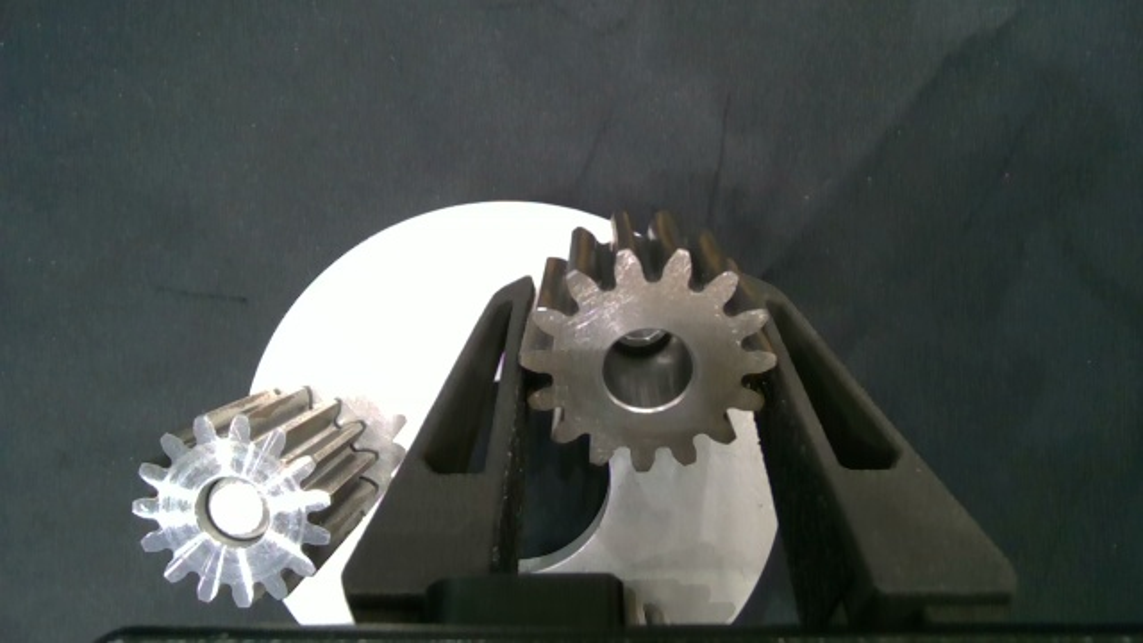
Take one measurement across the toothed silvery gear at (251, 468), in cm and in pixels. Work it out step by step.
Physical size: about 4.0 cm
Edge pixels: (196, 418), (337, 545)
Size in the image = sqrt((337 - 196)^2 + (545 - 418)^2) = 190 px
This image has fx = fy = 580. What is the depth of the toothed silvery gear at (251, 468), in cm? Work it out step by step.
Depth = focal length * physical size / size in the image = 580 * 4.0 / 190 = 12.2 cm
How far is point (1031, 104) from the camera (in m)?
0.14
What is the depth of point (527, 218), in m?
0.14
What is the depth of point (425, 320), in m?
0.14
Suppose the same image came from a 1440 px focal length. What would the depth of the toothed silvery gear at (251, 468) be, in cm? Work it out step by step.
Depth = focal length * physical size / size in the image = 1440 * 4.0 / 190 = 30.3 cm
